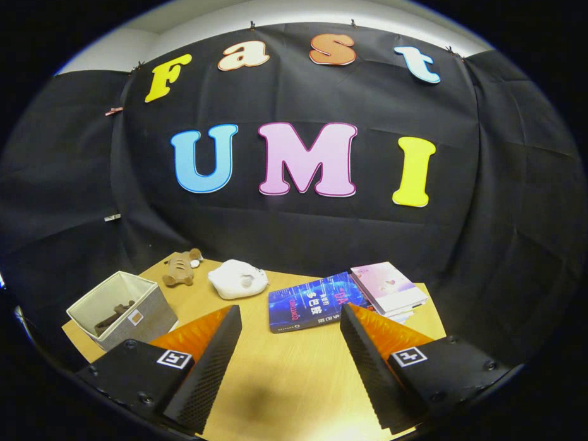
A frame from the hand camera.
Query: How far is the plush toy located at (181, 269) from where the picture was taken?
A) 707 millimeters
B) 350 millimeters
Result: A) 707 millimeters
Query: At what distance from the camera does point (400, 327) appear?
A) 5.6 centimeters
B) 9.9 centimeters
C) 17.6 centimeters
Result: B) 9.9 centimeters
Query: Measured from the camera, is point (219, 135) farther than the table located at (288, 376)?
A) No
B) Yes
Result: B) Yes
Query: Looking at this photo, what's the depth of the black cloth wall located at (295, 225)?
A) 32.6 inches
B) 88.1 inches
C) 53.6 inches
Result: A) 32.6 inches
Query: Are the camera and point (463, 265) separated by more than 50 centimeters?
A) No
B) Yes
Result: B) Yes
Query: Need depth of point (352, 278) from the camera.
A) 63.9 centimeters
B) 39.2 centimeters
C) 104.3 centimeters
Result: A) 63.9 centimeters
